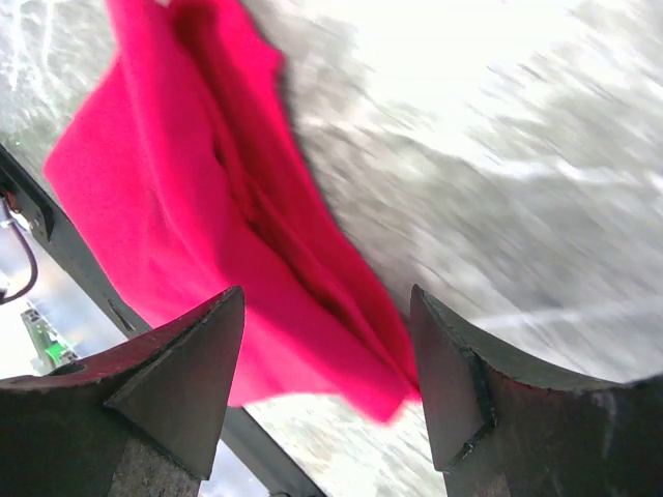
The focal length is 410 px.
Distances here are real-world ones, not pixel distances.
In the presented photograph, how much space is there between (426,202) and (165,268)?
163 millimetres

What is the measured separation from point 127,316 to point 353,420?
11.81 inches

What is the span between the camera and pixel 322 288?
196mm

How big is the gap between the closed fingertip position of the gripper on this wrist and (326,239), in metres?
0.051

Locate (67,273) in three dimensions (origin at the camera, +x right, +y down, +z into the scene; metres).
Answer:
(-0.348, 0.035, 0.516)

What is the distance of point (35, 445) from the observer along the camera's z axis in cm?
5.4

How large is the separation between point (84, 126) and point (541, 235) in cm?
24.9

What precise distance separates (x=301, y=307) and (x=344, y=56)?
0.109m

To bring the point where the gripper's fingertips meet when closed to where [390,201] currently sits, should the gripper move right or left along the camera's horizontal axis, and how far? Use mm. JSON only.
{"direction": "right", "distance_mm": 27}

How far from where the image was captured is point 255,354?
251mm

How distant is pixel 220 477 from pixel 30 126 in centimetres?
52.6

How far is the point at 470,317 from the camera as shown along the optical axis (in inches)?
7.02

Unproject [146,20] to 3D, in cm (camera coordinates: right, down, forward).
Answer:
(-7.5, -8.8, 15.6)

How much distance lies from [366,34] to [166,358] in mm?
122

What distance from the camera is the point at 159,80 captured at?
16.1 centimetres

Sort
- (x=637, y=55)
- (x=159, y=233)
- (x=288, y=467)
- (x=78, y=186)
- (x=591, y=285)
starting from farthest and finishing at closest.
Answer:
(x=288, y=467)
(x=78, y=186)
(x=159, y=233)
(x=591, y=285)
(x=637, y=55)

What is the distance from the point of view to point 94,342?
634mm

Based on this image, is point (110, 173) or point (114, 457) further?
point (110, 173)

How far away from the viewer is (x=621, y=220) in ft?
0.409

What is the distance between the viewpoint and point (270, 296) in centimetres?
18.8

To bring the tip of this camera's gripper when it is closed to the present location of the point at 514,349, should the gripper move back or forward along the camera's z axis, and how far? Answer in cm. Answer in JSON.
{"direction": "back", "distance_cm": 5.9}

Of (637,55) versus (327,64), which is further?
(327,64)

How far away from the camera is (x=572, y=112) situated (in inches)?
4.64

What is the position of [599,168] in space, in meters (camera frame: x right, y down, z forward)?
(0.078, -0.023, 0.121)

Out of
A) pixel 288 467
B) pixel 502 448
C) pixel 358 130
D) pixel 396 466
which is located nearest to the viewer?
pixel 502 448

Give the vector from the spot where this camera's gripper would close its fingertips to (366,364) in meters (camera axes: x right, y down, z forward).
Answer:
(0.018, 0.037, 0.042)

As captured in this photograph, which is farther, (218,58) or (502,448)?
(218,58)
